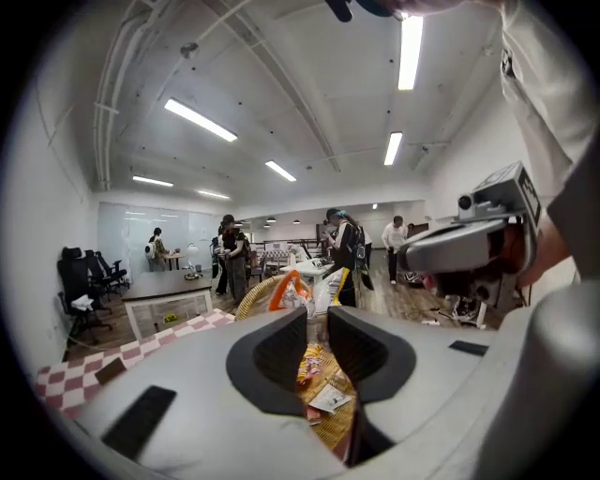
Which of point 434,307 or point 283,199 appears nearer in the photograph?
point 434,307

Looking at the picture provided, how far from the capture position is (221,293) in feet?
8.494

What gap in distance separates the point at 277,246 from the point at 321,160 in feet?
9.479

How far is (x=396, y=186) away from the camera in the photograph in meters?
4.000

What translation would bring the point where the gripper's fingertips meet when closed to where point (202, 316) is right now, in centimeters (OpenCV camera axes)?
(-58.5, 37.9, 47.6)

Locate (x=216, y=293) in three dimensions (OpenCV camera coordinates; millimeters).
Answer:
(-2009, 1247, 2570)

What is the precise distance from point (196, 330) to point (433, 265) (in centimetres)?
82.3

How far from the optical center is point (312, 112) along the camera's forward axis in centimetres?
206.4

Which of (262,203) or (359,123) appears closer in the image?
(359,123)

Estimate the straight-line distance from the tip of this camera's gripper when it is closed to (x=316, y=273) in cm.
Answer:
151.3

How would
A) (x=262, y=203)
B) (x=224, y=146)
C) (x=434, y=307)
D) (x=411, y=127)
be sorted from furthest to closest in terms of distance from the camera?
(x=262, y=203) → (x=224, y=146) → (x=411, y=127) → (x=434, y=307)

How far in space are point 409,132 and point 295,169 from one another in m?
3.283

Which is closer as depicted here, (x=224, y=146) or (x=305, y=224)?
(x=224, y=146)

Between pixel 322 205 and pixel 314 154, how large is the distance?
1.684 meters

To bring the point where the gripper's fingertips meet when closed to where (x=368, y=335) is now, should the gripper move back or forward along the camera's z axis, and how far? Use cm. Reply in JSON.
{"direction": "back", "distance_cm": 4.7}

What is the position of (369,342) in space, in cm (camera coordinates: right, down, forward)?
(3.2, 5.7, 6.2)

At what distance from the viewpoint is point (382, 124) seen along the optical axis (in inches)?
87.28

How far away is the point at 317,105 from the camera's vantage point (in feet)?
6.274

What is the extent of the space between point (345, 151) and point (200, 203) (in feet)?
17.159

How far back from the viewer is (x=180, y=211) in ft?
12.475

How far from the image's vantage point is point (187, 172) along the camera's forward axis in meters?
3.510

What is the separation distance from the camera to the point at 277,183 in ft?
16.103

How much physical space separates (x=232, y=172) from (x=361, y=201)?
14.786 feet

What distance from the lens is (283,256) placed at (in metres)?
4.192

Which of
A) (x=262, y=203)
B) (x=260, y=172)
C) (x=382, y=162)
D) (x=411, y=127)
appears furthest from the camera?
(x=262, y=203)

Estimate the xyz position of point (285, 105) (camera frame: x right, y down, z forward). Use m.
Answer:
(-0.439, -2.304, 1.955)

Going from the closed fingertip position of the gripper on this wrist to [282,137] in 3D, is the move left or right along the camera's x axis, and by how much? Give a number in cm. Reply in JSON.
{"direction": "left", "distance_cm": 64.7}
